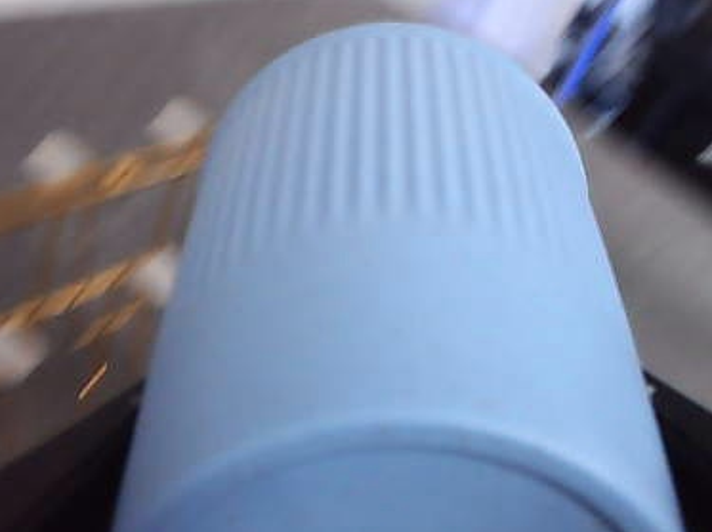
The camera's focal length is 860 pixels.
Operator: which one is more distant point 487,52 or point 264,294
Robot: That would be point 487,52.
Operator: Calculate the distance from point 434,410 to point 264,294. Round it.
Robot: It's about 1 inch.
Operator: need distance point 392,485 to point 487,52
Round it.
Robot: I get 3 inches.
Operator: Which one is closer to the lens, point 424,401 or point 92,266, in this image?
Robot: Should be point 424,401.
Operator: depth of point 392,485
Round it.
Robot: It's 3 inches away.
